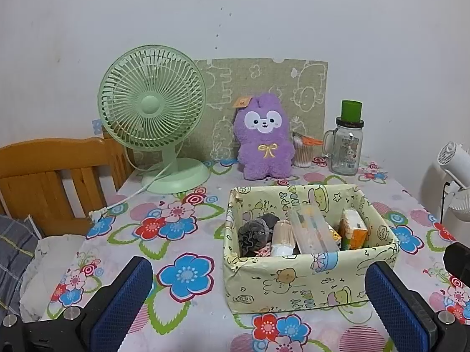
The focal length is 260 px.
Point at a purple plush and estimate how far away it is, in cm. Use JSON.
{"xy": [262, 124], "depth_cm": 60.2}
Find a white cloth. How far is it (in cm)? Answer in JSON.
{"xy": [56, 252], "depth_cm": 47.4}
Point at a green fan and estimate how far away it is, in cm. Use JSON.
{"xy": [153, 90], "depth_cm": 41.8}
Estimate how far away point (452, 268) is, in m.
0.114
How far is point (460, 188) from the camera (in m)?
0.665
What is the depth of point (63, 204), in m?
0.710
